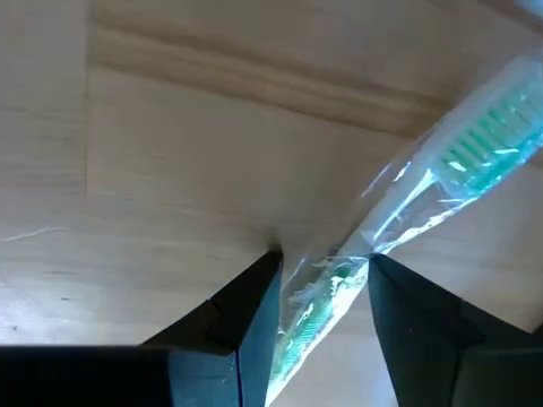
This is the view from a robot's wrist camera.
Query: Range to the wrapped brush at pixel (x=432, y=187) (centimeters)? Return JSON.
Result: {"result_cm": 8.1}
Query: Guess how far point (x=186, y=312) is from the lens. Use centimeters. Return JSON.
Result: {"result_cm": 9.4}
Query: What distance is there between point (x=466, y=275) and the wrapped brush at pixel (x=432, y=187) (centimeters)? Return JSON.
Result: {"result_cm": 3.4}
Query: Is point (x=293, y=363) nearer to the camera than point (x=330, y=133), or the other way round? Return JSON.
Result: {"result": "point (x=330, y=133)"}
Query: In this image, which is closer: point (x=296, y=209) or point (x=466, y=275)? Return JSON.
Result: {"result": "point (x=296, y=209)"}
Query: Let me know the depth of point (x=232, y=217). Use centimeters. Return JSON.
Result: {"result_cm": 7.7}
